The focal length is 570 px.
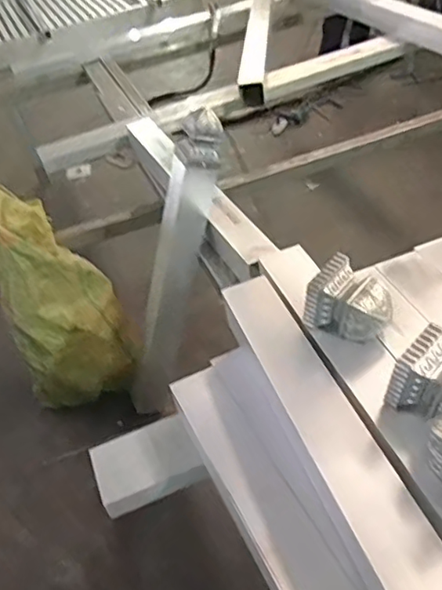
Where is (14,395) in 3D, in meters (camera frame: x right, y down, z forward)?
(-0.770, 0.375, 2.105)

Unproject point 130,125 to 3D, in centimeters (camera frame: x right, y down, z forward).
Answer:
(-32.3, -60.1, 212.5)

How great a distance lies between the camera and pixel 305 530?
2.782ft

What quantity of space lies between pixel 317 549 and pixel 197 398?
14.56 inches

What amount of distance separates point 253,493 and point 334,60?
2.010 meters

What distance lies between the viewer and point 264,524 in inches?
34.02

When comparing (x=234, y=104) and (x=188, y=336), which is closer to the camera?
(x=188, y=336)

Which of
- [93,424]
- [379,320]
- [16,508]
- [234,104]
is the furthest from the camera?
[234,104]

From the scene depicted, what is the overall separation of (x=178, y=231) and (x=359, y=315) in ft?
2.779

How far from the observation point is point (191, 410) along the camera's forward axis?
3.455 feet

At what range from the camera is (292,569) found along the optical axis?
799mm

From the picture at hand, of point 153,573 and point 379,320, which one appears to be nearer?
point 379,320

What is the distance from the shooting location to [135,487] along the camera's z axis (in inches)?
41.65

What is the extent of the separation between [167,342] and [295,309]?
79.1 cm

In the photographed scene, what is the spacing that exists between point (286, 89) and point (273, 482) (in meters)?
1.826

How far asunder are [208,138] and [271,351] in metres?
0.740

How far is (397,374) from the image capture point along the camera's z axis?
2.722ft

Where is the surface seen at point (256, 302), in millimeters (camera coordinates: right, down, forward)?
(70, 16, 1107)

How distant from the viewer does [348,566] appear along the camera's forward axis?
79.1cm

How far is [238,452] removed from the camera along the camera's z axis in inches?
38.48

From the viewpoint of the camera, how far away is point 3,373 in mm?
2205

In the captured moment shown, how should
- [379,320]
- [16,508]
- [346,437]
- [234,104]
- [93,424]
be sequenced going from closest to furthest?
1. [346,437]
2. [379,320]
3. [16,508]
4. [93,424]
5. [234,104]
